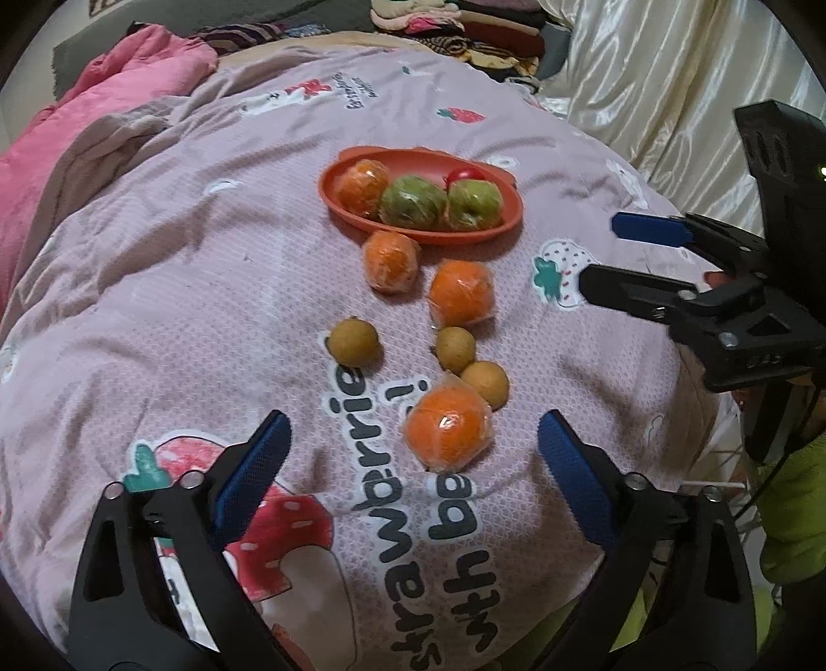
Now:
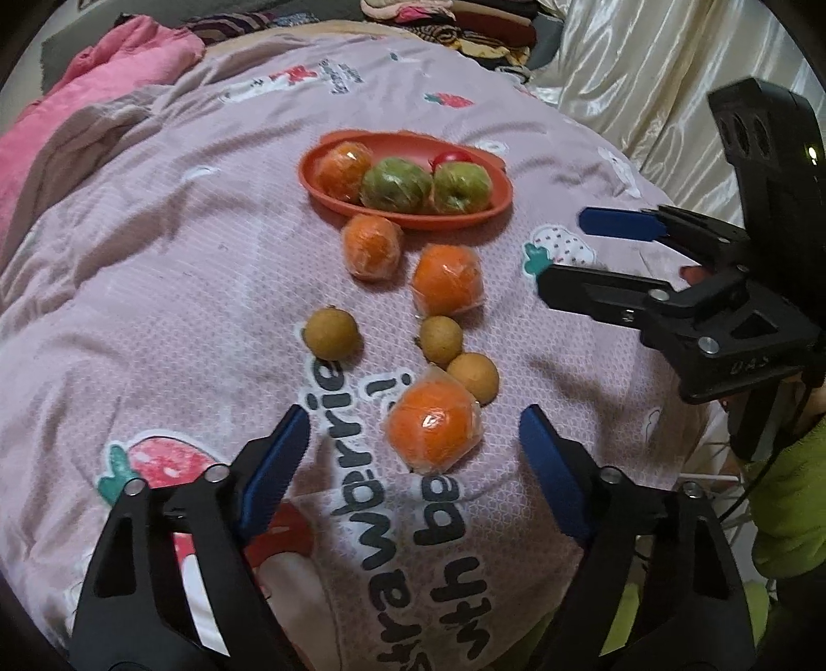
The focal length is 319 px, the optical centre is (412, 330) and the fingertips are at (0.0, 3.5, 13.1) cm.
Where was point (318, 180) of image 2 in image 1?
[338, 196]
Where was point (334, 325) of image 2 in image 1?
[356, 335]
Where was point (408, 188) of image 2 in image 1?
[424, 205]
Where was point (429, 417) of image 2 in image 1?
[445, 419]
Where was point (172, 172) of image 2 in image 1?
[195, 185]
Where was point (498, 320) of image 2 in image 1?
[509, 330]
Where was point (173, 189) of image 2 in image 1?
[197, 201]
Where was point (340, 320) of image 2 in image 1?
[362, 330]
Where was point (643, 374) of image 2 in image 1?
[647, 381]
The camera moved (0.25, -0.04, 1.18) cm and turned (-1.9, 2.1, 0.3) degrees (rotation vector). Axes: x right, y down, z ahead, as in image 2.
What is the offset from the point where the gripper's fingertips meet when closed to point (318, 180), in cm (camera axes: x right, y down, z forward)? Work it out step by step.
Same point in image 1: (338, 196)
Lens distortion: too large to triangulate
Depth ≈ 18.6 cm
Right of the camera ≈ -6.1 cm
Down from the camera ≈ -9.8 cm
From the fingertips = (right, down, depth) - fingertips = (-6.1, -9.8, 18.6) - (0.0, 3.5, 13.1) = (-6.1, -13.3, 5.5) cm
Between the fingers? no
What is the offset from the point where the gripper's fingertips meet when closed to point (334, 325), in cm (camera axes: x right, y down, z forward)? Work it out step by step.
Same point in image 1: (356, 335)
Lens distortion: too large to triangulate
Depth ≈ 14.0 cm
Right of the camera = (x - centre x) * depth / focal length = (334 - 412) * 14.0 / 319 = -3.4 cm
Down from the camera = (y - centre y) * depth / focal length = (325 - 330) * 14.0 / 319 = -0.2 cm
From the fingertips = (right, down, depth) - fingertips = (-3.4, -0.2, 14.0) - (0.0, 3.5, 13.1) = (-3.4, -3.7, 0.9) cm
Between the fingers? no
